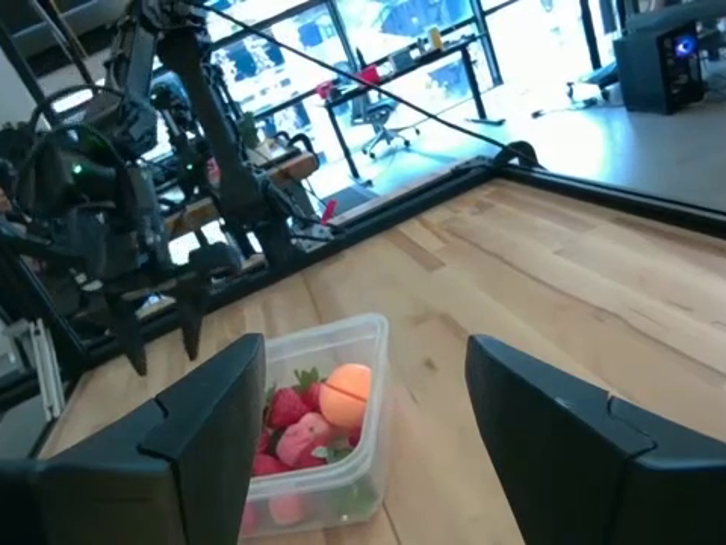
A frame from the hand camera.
Q1. Work out how far the spot at pixel (x=224, y=379) is from the camera's viewpoint. Answer in m. Roughly is fine.
A1. 0.08 metres

Q2. What's the depth to the spot at pixel (x=310, y=79), in m? Roughly is fine.
A2. 3.98 metres

Q3. Tell me if the spot at pixel (x=117, y=220) is nearer to the camera than 0.2 metres.
A3. no

Q4. Could you check which is nearer to the camera, the spot at pixel (x=463, y=376) or the spot at pixel (x=47, y=268)?
A4. the spot at pixel (x=463, y=376)

Q5. How much distance lies between the spot at pixel (x=76, y=361) and the spot at pixel (x=117, y=220), point to point, in m? Roughly is fine.
A5. 0.41 metres

Q6. how far apart the spot at pixel (x=310, y=79) and the spot at pixel (x=463, y=376)
Answer in m. Roughly is fine.
A6. 3.96 metres

Q7. What's the distance to the spot at pixel (x=76, y=361) from the camera position, in m? Roughly is fine.
A7. 0.73 metres

